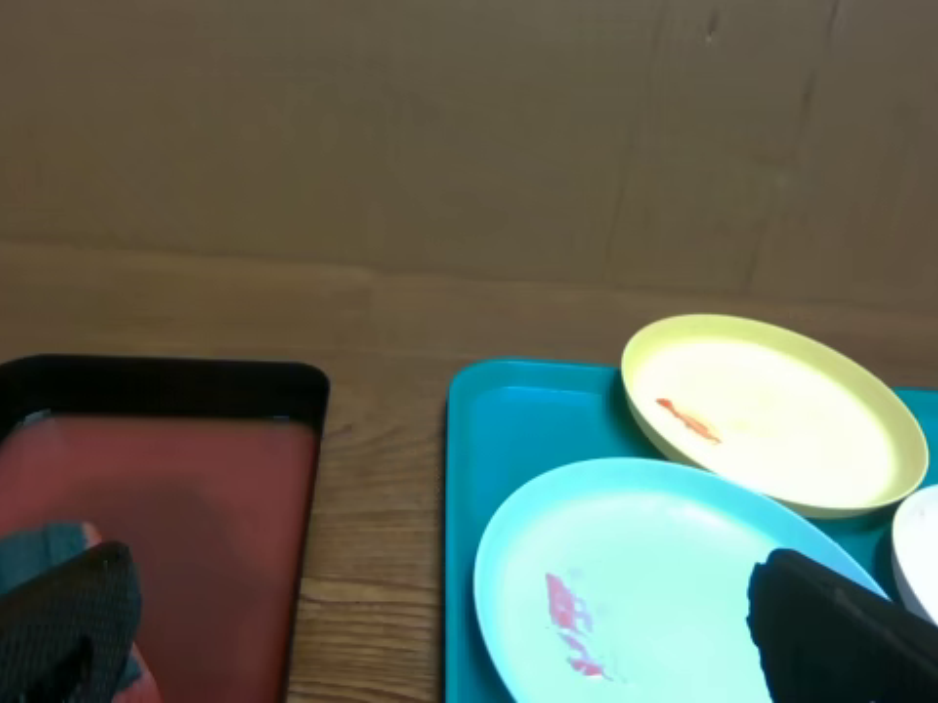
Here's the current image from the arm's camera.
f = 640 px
Would moving the gripper 12 cm in its pointing direction leave it still before the tray at (x=538, y=411)? Yes or no?
Answer:
yes
Give the horizontal offset in the image from the fingertips to the tray at (x=538, y=411). Answer in centimetres. Number only. Use signs: + is right.
Answer:
6.0
What's the straight-line gap from fingertip to the yellow-green plate at (x=761, y=409) (centimetres)? Number only.
Answer:
39.6
